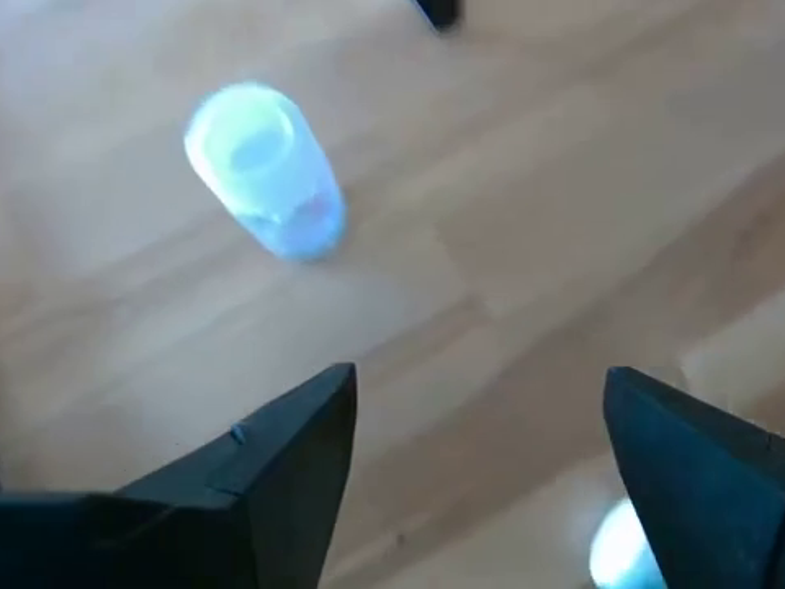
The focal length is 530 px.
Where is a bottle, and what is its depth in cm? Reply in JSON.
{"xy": [252, 146], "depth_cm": 14.2}
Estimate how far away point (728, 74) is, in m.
0.21
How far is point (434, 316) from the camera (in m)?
0.19
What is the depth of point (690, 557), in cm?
7.8
